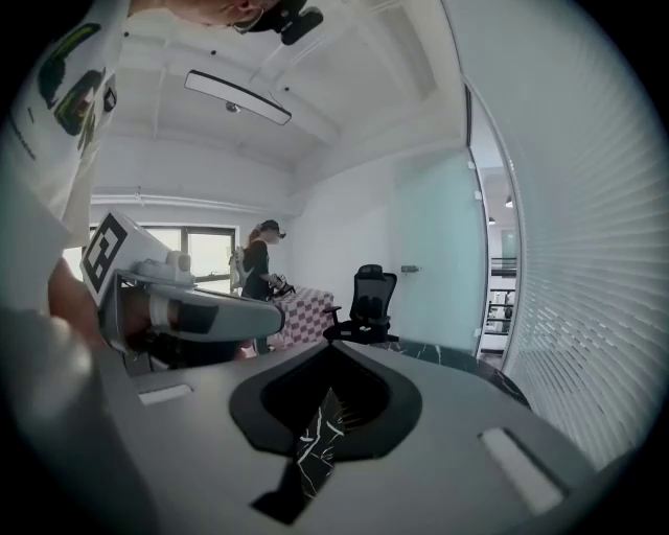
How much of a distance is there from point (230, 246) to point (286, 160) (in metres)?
2.145

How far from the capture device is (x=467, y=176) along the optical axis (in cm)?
128.5

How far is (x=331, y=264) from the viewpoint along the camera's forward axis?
252.0 cm

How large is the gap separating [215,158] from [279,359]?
320.9 cm

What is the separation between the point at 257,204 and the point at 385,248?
7.251 ft

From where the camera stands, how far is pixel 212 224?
2229mm

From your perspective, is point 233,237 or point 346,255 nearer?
point 346,255

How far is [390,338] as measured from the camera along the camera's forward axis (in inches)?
74.83

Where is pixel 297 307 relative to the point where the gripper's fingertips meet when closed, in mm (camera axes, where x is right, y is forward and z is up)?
(-363, 1387, -396)

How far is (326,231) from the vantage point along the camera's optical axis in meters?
2.586

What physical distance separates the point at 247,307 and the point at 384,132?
2.798m

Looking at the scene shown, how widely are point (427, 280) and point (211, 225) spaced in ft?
10.901

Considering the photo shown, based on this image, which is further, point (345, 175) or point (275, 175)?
point (275, 175)

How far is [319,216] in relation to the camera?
2.685 m

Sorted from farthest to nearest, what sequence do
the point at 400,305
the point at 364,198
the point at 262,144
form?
the point at 262,144
the point at 364,198
the point at 400,305

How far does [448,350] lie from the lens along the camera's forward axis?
59.8cm

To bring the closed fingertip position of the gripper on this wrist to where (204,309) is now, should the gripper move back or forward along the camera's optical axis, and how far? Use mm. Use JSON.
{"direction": "back", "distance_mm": 30}

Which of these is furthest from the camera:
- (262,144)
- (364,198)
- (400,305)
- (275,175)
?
(275,175)

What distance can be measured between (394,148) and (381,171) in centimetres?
39.3

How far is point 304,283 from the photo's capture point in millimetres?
2940

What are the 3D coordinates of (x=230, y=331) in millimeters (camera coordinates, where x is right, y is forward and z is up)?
(-66, 84, -44)

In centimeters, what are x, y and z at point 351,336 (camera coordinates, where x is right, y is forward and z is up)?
(16.7, 143.4, -72.8)

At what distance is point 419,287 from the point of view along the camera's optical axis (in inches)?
66.35

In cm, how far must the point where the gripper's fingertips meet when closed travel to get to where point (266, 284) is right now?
158.0

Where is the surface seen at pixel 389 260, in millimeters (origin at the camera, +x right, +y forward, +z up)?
(697, 1920, 25)

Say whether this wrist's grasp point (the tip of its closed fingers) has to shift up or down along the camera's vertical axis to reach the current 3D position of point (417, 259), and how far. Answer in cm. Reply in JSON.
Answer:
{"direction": "up", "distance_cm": 8.8}

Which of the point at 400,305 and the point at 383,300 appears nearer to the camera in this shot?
the point at 383,300
